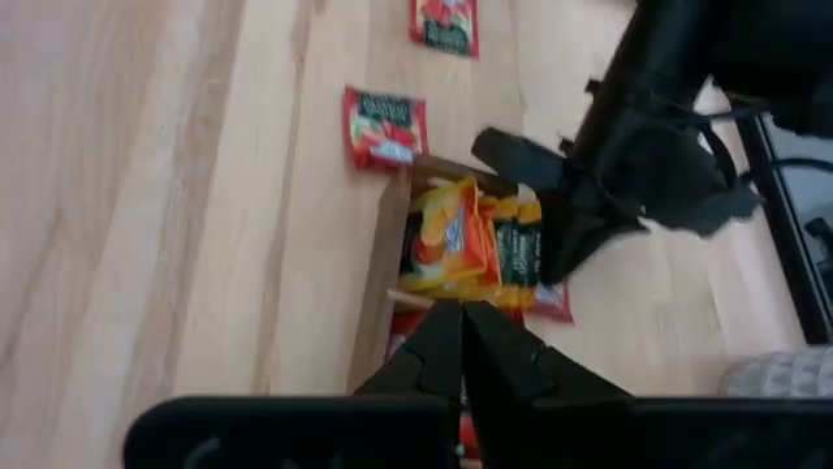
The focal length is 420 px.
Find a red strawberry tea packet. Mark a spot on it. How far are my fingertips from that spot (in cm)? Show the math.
Where the fingertips would meet: pixel (460, 307), depth ≈ 10.9 cm
Red strawberry tea packet: pixel (385, 130), depth ≈ 31.0 cm
Forward = object depth − fingertip depth = 31.0 − 10.9 = 20.1 cm
Right of the fingertips ≈ -3.5 cm
Down from the fingertips ≈ -9.5 cm
Distance = √(forward² + right² + down²) = √(20.1² + (-3.5)² + (-9.5)²) = 22.5 cm
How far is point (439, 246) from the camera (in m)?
0.243
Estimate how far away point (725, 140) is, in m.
0.474
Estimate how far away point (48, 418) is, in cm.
19.7
